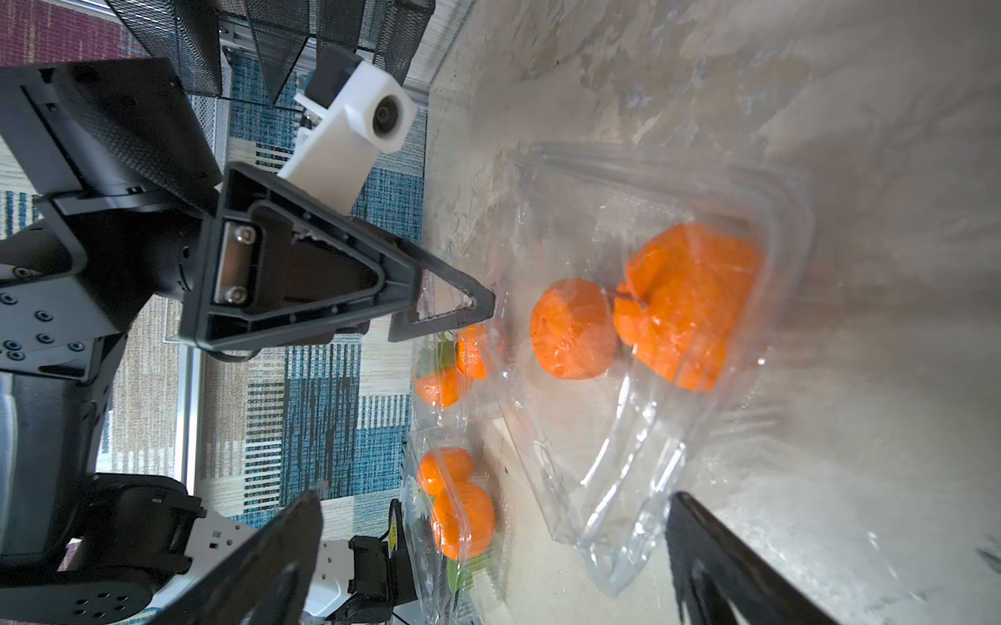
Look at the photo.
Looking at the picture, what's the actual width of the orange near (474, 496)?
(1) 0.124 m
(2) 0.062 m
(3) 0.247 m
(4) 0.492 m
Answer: 2
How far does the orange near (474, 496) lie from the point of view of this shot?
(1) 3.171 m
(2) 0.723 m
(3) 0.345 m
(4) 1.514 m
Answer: 3
